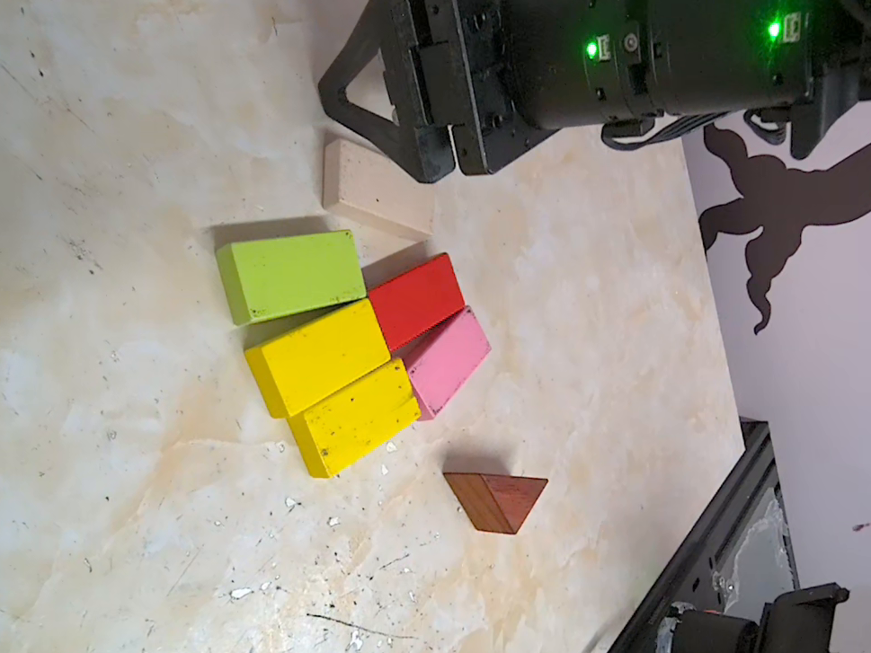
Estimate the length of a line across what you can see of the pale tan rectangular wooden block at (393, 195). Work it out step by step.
Real span ≈ 6.1 cm
Opposite edges: (322, 169), (433, 210)
Span in the image = sqrt((433 - 322)^2 + (210 - 169)^2) = 118 px
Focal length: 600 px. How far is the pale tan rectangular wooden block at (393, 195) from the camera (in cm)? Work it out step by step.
Distance from the camera = focal length * real span / span in the image = 600 * 6.1 / 118 = 31.0 cm
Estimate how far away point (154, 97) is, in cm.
22.9
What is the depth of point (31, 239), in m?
0.198
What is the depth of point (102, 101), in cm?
21.6
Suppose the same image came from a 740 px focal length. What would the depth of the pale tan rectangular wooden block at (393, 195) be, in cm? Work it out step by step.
Distance from the camera = focal length * real span / span in the image = 740 * 6.1 / 118 = 38.3 cm
